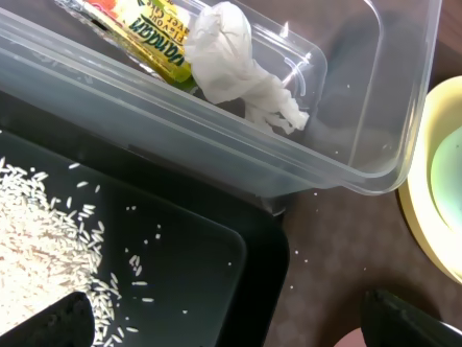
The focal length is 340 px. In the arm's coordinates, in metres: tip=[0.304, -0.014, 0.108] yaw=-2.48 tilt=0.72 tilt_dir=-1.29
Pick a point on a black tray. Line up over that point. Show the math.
Black tray: pixel (191, 260)
Going straight down, the gripper lands at: (163, 281)
Error right in the picture ≈ 0.016 m
Error up in the picture ≈ 0.013 m
Picture right, in the arm's axes = (cos(yaw), sin(yaw)) = (cos(-2.48), sin(-2.48)) = (-0.789, -0.614)
Picture up, in the arm's axes = (-sin(yaw), cos(yaw)) = (0.614, -0.789)
Move = error right × picture right + error up × picture up = 0.016 × (-0.789, -0.614) + 0.013 × (0.614, -0.789) = (-0.005, -0.020) m
Target = tip + move = (0.304, -0.014) + (-0.005, -0.020) = (0.299, -0.034) m
Distance to move = √((-0.005)² + (-0.020)²) = 0.021 m
Lined up already (within 0.02 m)? 0.021 ≥ 0.02, so no
